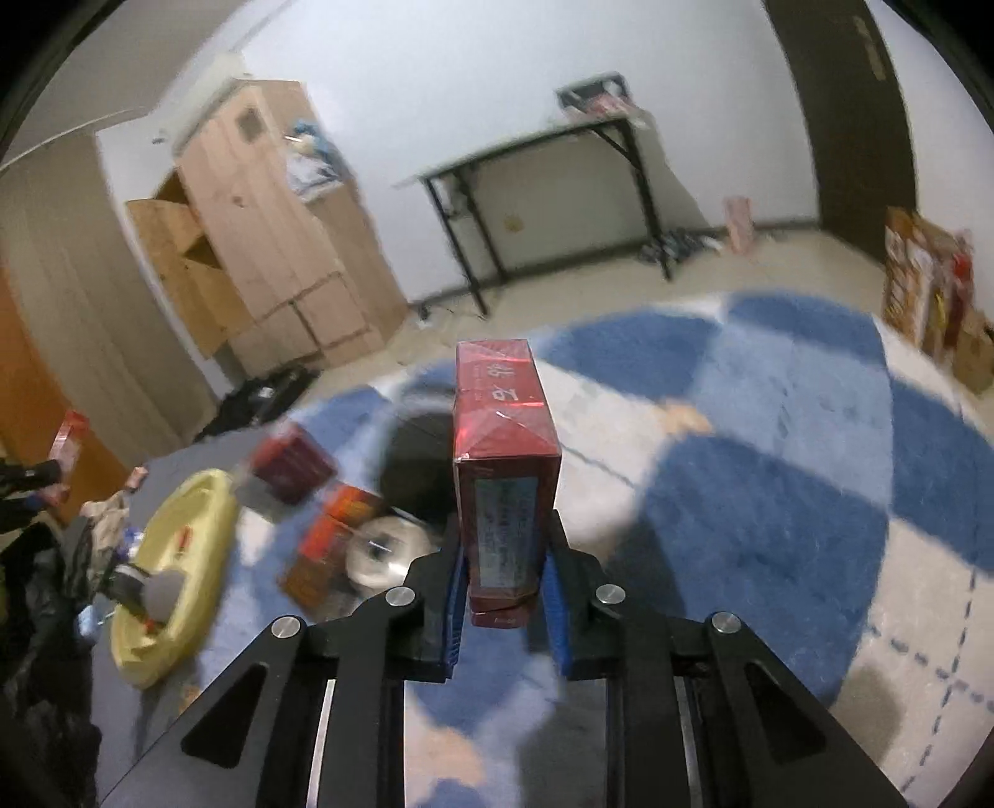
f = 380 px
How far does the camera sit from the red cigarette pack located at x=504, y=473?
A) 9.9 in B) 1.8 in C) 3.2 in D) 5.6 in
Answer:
C
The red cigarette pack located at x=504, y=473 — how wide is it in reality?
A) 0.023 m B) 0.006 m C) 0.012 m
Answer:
A
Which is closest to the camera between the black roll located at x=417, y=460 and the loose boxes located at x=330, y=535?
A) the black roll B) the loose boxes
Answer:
A
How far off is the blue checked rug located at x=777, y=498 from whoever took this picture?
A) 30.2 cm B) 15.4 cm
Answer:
B
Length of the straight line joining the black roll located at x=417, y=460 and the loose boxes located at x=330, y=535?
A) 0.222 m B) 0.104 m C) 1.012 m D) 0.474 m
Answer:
B
